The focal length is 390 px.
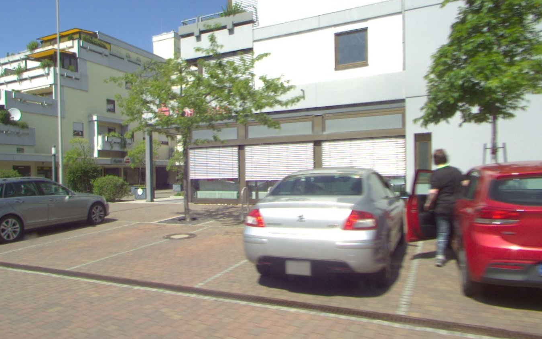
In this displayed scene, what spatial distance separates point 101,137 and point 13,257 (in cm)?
3095

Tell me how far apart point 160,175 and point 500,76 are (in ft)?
151

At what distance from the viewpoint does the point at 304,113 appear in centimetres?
1504

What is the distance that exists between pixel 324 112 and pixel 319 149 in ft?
4.21

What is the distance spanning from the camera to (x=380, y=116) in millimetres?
14033

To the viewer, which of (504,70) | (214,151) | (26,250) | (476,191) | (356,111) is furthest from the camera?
(214,151)

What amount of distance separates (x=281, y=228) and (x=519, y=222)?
2420 millimetres

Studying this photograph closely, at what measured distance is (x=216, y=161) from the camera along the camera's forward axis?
1635 cm

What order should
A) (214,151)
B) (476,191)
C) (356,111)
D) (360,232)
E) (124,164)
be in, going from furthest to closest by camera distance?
1. (124,164)
2. (214,151)
3. (356,111)
4. (476,191)
5. (360,232)

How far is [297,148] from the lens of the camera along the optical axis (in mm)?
15005

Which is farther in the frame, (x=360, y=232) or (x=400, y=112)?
(x=400, y=112)

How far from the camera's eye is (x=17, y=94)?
2911 centimetres

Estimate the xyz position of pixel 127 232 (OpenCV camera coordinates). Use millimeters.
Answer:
(-3566, 1517, 9465)

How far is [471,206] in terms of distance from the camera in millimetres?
5157

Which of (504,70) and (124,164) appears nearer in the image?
(504,70)

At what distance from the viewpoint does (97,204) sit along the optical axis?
435 inches

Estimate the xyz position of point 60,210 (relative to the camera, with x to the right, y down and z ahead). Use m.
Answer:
(-5.55, 1.05, 9.85)

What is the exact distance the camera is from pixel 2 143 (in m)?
26.7

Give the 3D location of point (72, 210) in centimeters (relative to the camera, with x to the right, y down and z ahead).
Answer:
(-542, 108, 1021)

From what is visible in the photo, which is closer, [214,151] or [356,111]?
[356,111]

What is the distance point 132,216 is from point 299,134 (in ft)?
22.2

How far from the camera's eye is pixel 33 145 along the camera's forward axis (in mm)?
29014

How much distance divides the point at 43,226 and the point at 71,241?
4.63 feet
